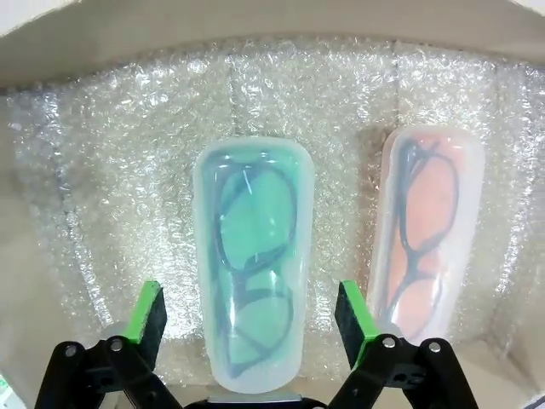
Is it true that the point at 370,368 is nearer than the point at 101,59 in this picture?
Yes

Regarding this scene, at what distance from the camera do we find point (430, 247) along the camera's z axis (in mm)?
168

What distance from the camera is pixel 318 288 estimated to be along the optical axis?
19.1cm

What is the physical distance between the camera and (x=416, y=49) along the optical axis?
143mm

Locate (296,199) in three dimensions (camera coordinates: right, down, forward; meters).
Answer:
(0.013, -0.006, 0.167)

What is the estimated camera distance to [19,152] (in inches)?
5.17

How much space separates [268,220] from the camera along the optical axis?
0.162 metres

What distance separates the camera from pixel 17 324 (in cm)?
11.9

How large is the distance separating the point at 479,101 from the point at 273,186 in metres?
0.143

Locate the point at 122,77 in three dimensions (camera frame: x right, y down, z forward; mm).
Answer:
(-80, -71, 139)

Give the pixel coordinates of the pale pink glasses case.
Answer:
(425,231)

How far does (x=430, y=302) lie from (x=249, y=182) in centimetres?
14.1

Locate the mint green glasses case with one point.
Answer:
(253, 289)

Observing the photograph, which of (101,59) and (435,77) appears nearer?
(101,59)

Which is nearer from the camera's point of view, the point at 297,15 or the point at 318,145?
the point at 297,15

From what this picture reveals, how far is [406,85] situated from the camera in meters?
0.154

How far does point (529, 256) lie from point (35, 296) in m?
0.343

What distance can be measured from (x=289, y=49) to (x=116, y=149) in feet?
0.356

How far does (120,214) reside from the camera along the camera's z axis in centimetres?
16.9
